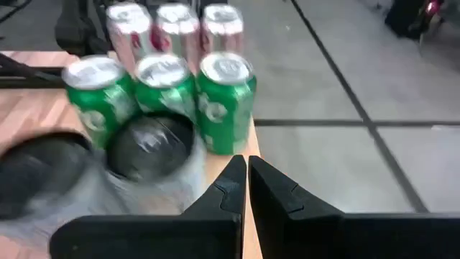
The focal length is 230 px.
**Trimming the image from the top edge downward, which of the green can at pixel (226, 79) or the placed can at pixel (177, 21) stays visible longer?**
the green can

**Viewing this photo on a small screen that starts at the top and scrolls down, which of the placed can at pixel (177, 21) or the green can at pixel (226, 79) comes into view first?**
the placed can

